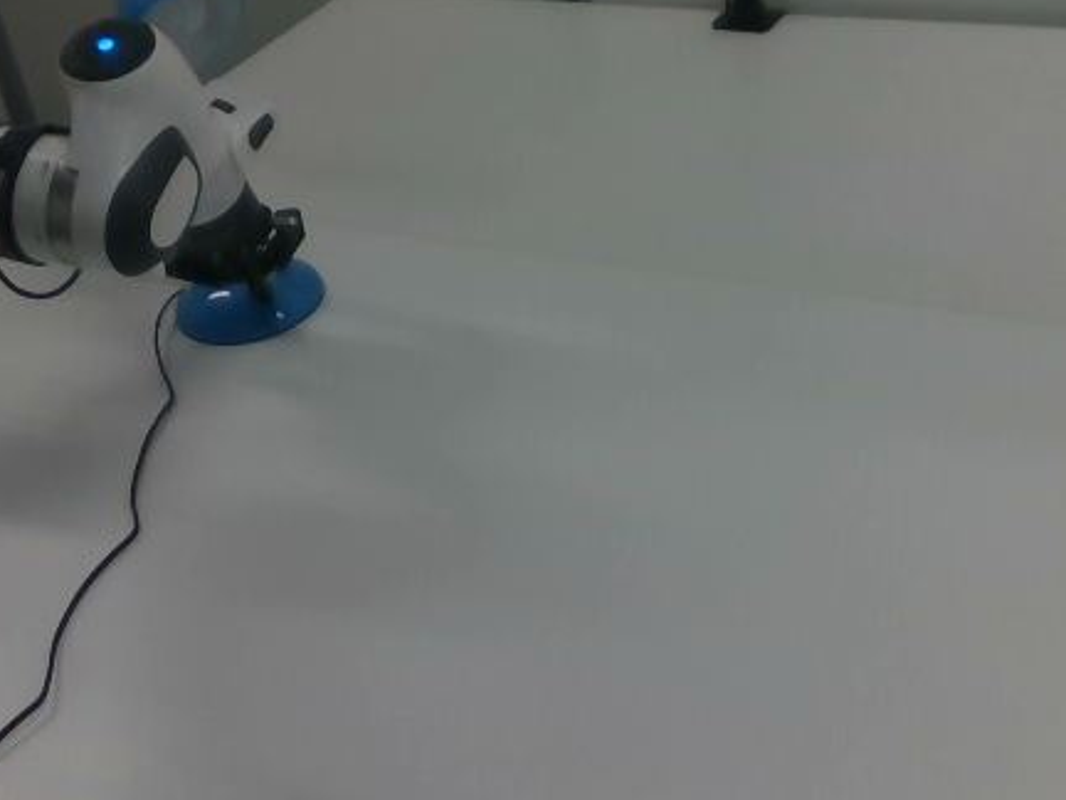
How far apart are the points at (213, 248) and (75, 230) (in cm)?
19.7
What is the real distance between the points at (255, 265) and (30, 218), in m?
0.277
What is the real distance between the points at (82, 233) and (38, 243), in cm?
4.2
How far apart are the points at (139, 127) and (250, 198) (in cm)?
19.1
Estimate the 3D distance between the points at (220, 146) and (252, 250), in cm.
14.3
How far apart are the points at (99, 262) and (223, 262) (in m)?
0.233
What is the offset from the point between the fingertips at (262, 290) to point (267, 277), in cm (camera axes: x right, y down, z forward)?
1.0, -1.0, -2.8
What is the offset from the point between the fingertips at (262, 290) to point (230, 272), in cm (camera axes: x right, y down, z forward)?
-1.6, -1.3, -6.7
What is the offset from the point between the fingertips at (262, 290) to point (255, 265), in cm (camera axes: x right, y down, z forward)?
0.6, -2.0, -6.7
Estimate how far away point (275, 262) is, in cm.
133.3
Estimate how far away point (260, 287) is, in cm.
136.6
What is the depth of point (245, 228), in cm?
125.3
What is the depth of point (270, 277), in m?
1.360
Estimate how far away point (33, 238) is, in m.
1.076
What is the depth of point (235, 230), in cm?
124.3
